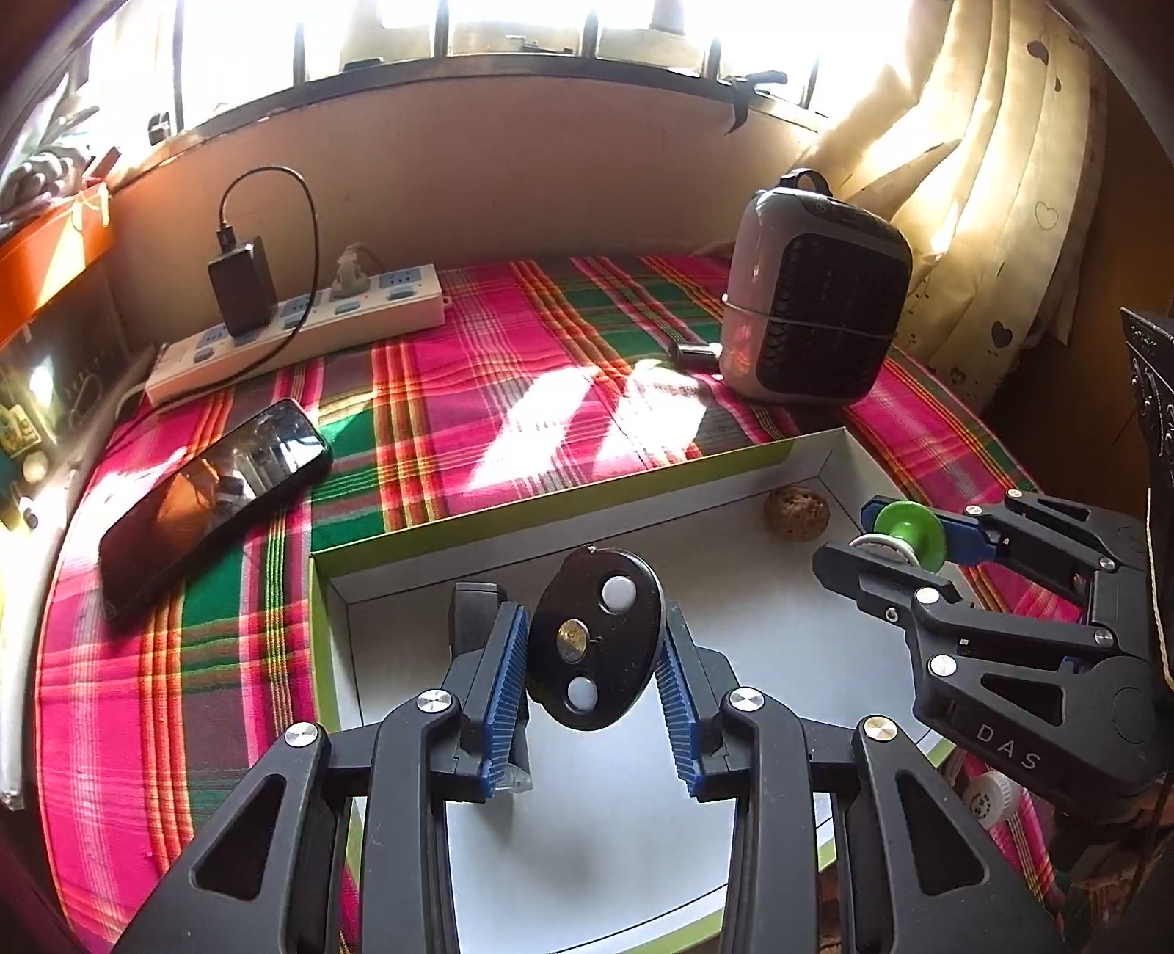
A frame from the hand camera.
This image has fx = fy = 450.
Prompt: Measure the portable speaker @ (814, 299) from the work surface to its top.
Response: approx. 0.131 meters

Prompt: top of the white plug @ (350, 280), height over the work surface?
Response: approx. 0.052 meters

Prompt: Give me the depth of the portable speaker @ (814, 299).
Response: approx. 0.204 meters

